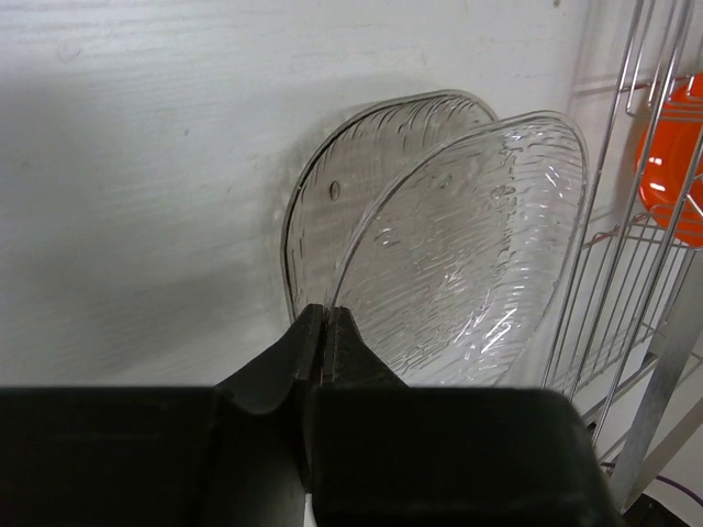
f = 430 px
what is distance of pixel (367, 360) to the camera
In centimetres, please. 9 centimetres
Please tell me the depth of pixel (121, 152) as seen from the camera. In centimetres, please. 14 centimetres
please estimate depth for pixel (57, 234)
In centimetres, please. 14 centimetres
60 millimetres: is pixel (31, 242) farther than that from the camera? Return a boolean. True
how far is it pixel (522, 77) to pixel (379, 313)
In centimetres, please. 16 centimetres
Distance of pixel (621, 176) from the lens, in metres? 0.36 metres
